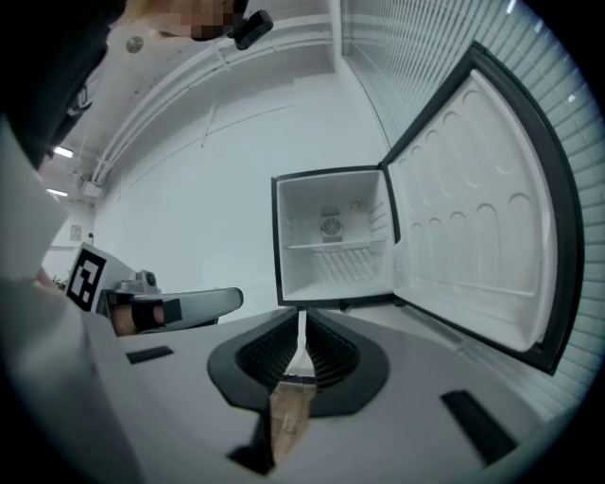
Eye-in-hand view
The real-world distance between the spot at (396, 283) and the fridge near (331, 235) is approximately thirty-six centimetres.
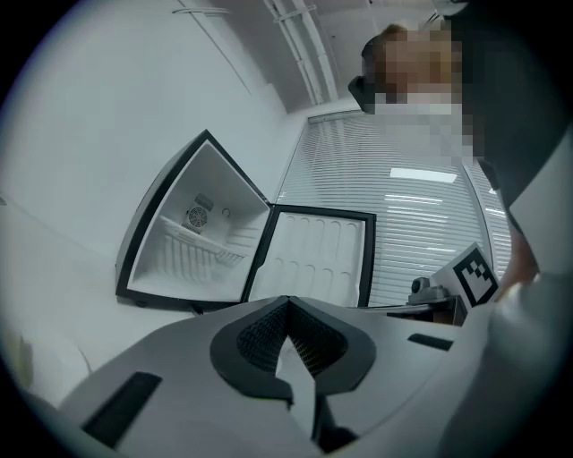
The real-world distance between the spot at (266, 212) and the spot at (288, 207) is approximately eleven centimetres.
